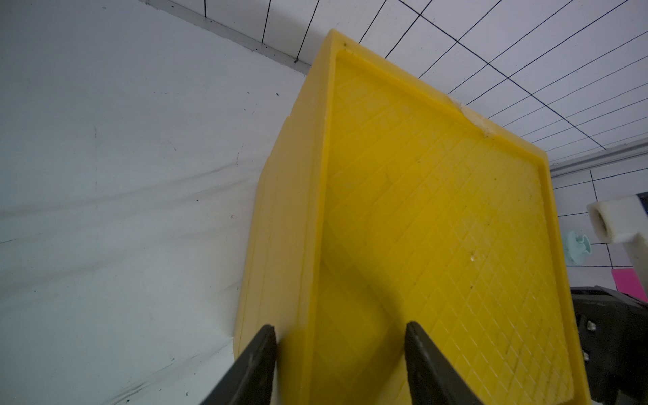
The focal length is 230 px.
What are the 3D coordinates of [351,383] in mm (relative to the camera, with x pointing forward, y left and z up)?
(82, -6, -61)

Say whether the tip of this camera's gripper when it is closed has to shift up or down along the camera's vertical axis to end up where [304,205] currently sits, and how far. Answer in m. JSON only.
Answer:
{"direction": "up", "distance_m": 0.050}

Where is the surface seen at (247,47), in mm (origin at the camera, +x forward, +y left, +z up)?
(337, 129, 216)

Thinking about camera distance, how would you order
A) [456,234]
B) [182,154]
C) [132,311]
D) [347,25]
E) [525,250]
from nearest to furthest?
[456,234] < [525,250] < [132,311] < [182,154] < [347,25]

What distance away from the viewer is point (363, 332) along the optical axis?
0.09 meters

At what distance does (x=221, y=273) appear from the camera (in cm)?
26.0

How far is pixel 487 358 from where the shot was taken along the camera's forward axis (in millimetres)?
118

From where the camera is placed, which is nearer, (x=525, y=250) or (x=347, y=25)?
(x=525, y=250)

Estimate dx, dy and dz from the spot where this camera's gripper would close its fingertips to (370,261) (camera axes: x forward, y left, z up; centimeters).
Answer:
(0.2, -1.5, 2.7)

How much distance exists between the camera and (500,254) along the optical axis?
0.463 feet

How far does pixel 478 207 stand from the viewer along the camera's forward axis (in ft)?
0.46

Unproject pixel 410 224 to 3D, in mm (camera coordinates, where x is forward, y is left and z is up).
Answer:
(112, -37, -10)

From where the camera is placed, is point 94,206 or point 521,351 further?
point 94,206

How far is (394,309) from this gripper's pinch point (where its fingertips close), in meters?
0.03

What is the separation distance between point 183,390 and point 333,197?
0.868ft

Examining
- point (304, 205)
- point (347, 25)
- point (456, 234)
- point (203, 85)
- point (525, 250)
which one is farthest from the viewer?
point (347, 25)

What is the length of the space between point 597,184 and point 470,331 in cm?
83.0

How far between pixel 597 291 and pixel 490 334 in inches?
5.90

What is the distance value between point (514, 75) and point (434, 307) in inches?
18.66

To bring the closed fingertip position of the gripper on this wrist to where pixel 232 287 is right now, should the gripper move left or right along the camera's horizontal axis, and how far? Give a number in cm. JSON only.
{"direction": "left", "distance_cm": 11.7}

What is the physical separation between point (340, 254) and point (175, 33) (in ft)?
1.17

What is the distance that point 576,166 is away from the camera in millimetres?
653

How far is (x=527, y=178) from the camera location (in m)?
0.17

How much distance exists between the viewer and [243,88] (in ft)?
1.03

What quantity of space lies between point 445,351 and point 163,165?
303 mm

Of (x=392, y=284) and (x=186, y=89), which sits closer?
(x=392, y=284)

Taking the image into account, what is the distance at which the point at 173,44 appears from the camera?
11.17 inches
